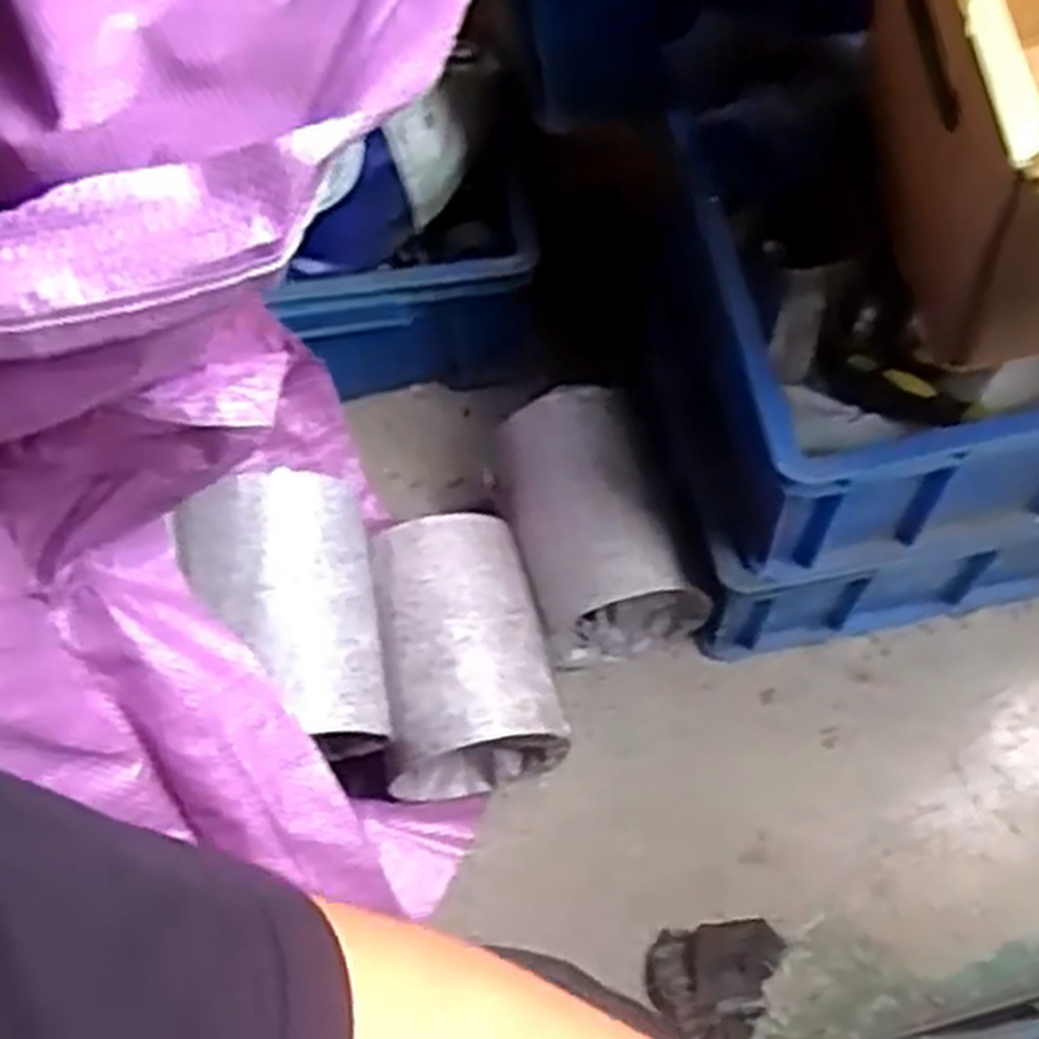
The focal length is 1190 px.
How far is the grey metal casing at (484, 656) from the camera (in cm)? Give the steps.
Endpoints: (461, 512), (482, 794)
Real span ≈ 19.5 cm
Span in pixels = √((482 − 461)² + (794 − 512)²) = 283 px
Depth = focal length × real span / span in pixels = 1190 × 19.5 / 283 = 82.0 cm
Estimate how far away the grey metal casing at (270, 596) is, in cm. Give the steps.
Endpoints: (299, 469), (335, 761)
Real span ≈ 17.8 cm
Span in pixels = √((335 − 299)² + (761 − 469)²) = 294 px
Depth = focal length × real span / span in pixels = 1190 × 17.8 / 294 = 72.0 cm
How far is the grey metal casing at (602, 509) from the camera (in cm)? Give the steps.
Endpoints: (552, 389), (643, 652)
Real span ≈ 19.9 cm
Span in pixels = √((643 − 552)² + (652 − 389)²) = 278 px
Depth = focal length × real span / span in pixels = 1190 × 19.9 / 278 = 85.2 cm
